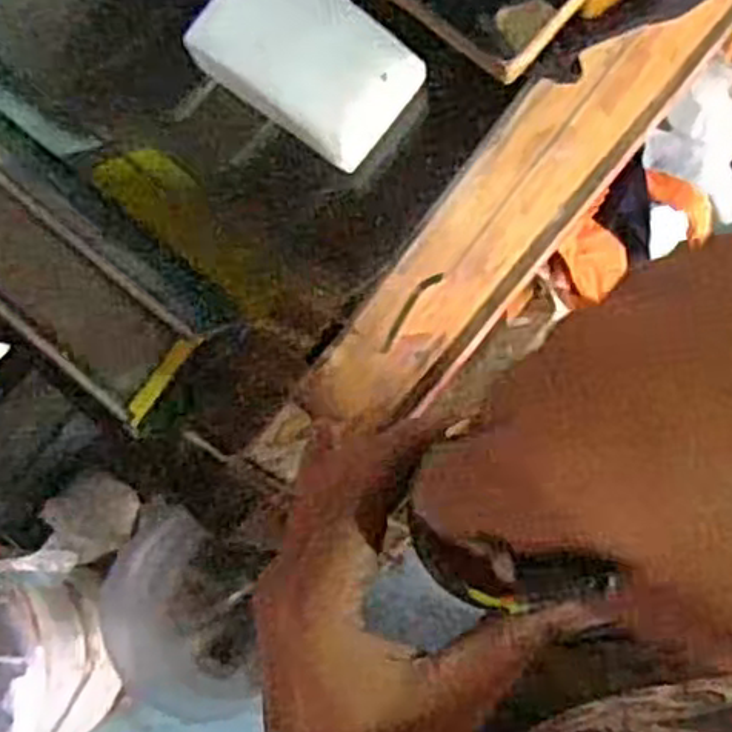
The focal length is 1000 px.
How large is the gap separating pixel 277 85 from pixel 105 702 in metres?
1.070

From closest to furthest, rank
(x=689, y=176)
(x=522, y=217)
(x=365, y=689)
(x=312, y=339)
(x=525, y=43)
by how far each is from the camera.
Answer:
(x=365, y=689), (x=525, y=43), (x=312, y=339), (x=522, y=217), (x=689, y=176)

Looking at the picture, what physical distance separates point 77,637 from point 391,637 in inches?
38.18

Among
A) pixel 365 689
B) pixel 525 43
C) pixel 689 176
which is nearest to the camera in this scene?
pixel 365 689

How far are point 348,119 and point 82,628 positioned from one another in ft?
3.089

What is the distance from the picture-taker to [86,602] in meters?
1.238

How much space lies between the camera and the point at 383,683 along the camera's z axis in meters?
0.315

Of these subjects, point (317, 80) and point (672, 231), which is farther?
point (672, 231)

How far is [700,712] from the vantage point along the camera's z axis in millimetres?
371

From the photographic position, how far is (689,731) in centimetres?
35.1

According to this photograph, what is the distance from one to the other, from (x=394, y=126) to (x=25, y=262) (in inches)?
6.64

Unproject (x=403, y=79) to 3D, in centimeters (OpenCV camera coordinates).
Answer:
(1.7, -12.5, 43.2)

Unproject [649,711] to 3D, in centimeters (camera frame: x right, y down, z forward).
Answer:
(11.0, 13.3, 38.2)

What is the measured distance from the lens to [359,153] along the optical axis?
433 mm

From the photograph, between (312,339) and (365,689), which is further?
(312,339)

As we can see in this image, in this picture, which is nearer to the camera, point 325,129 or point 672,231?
point 325,129

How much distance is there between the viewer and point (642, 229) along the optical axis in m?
0.954

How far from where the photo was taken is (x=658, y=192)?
99.4 centimetres

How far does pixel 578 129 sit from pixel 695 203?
0.491 m

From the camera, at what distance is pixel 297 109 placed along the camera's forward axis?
0.422m

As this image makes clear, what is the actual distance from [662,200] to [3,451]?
33.92 inches

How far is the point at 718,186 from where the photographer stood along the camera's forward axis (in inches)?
39.97

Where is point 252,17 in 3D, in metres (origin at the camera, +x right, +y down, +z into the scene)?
(-0.048, -0.150, 0.429)
